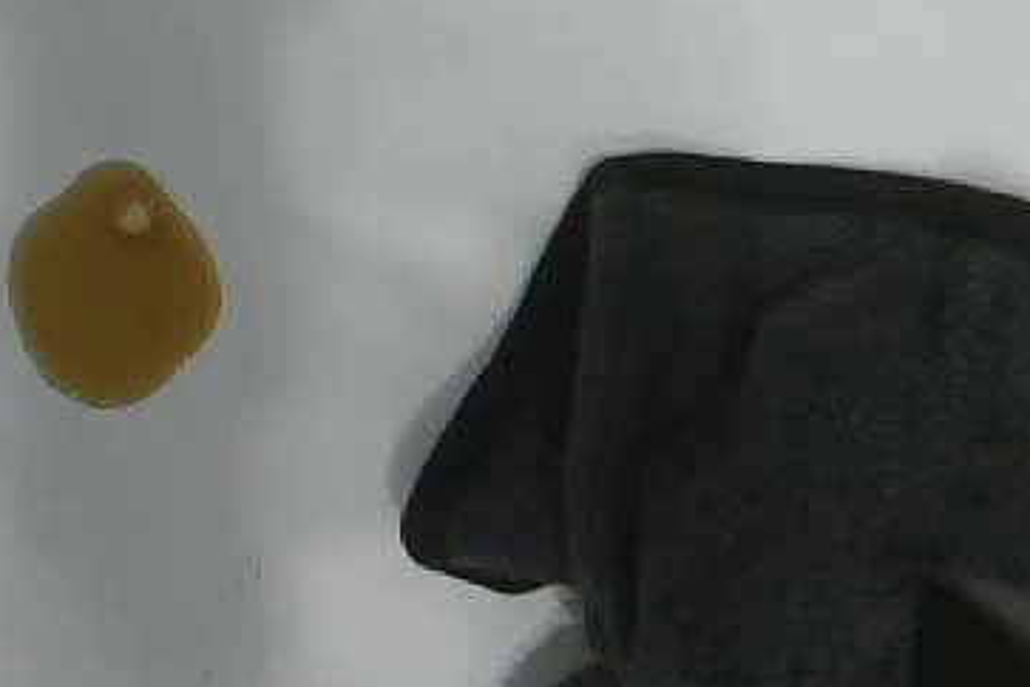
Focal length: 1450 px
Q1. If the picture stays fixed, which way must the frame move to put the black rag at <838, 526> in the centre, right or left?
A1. Right

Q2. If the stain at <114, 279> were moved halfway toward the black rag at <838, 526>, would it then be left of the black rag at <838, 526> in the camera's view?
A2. Yes

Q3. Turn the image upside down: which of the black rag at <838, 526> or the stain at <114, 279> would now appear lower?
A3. The stain

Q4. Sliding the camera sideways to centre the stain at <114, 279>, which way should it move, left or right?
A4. Left

